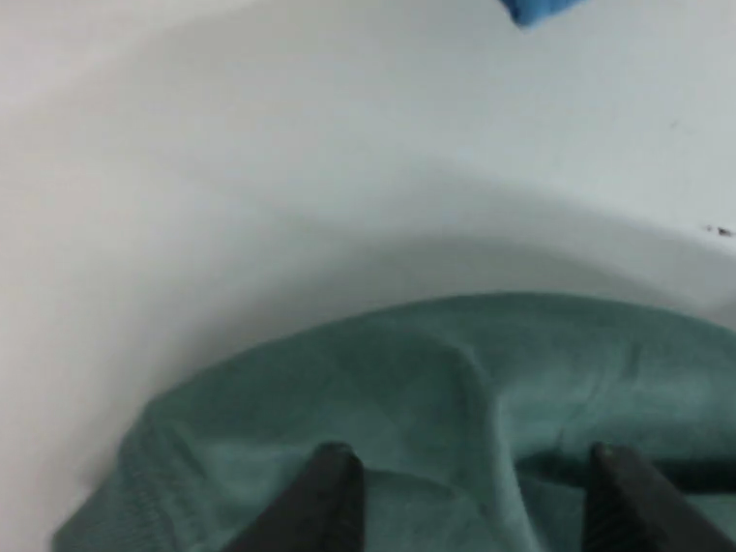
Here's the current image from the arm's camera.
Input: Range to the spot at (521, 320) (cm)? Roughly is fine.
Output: The spot at (521, 320) sits about 16 cm away.
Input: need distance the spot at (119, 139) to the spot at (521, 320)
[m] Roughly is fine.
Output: roughly 0.07 m
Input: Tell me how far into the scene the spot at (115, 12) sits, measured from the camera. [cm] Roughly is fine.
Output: Maybe 13 cm.
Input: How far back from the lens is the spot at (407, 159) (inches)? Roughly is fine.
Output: Estimated at 6 in.
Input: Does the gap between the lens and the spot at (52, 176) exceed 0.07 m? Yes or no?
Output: Yes
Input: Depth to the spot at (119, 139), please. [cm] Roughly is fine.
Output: Around 15 cm.
